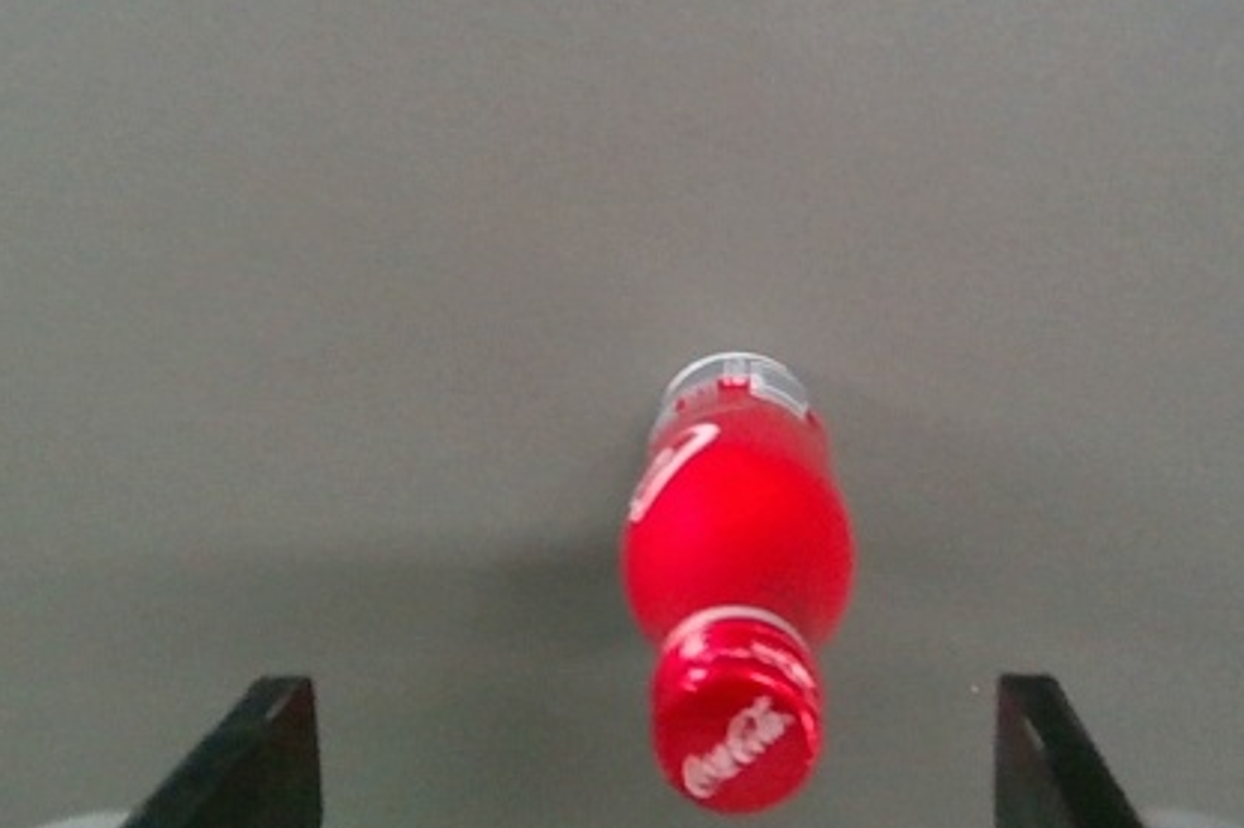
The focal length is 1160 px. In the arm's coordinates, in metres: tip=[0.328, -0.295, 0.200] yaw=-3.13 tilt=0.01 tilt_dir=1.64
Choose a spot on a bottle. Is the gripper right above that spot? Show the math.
Bottle: pixel (740, 554)
Where the gripper would land: (668, 519)
Offset right in the image ≈ 0.013 m
Offset up in the image ≈ -0.002 m
Image right, in the arm's axes = (cos(yaw), sin(yaw)) = (cos(-3.13), sin(-3.13)) = (-1.000, -0.012)
Image up, in the arm's axes = (-sin(yaw), cos(yaw)) = (0.012, -1.000)
Move = offset right × image right + offset up × image up = 0.013 × (-1.000, -0.012) + (-0.002) × (0.012, -1.000) = (-0.013, 0.002) m
Target = tip + move = (0.328, -0.295) + (-0.013, 0.002) = (0.315, -0.293) m
Distance to move = √((-0.013)² + 0.002²) = 0.013 m
Lined up (within 0.02 m)? 0.013 < 0.02, so yes
